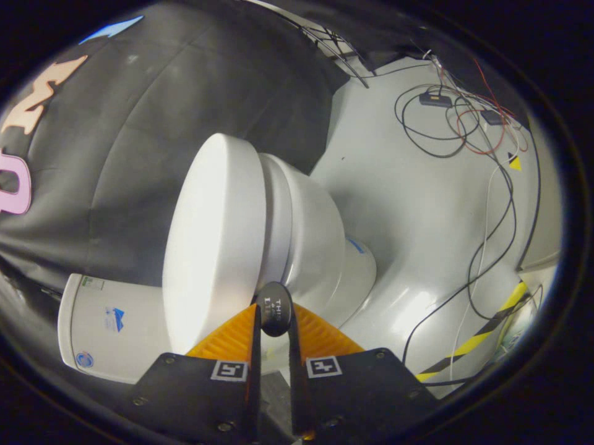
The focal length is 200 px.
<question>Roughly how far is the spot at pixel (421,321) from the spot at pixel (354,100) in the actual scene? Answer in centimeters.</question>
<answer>91.4 cm.</answer>
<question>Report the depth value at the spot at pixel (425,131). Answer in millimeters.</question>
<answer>456 mm.</answer>
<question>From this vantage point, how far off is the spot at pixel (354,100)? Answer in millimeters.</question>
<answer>699 mm.</answer>
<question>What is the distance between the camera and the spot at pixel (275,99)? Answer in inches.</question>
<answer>22.4 in.</answer>
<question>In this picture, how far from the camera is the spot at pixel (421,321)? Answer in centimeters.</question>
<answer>32.2 cm.</answer>
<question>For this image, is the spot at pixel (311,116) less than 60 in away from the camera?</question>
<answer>Yes.</answer>
